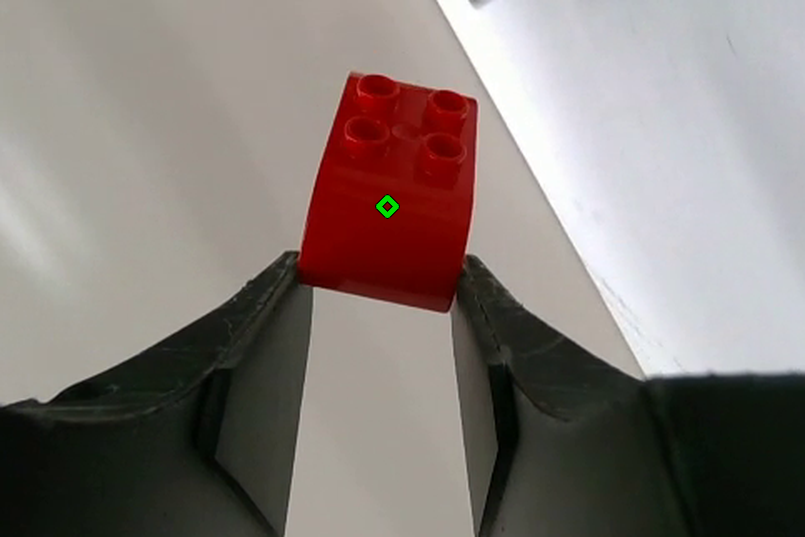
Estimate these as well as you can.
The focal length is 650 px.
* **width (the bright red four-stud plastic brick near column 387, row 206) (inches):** 1.2
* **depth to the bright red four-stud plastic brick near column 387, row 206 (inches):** 4.9
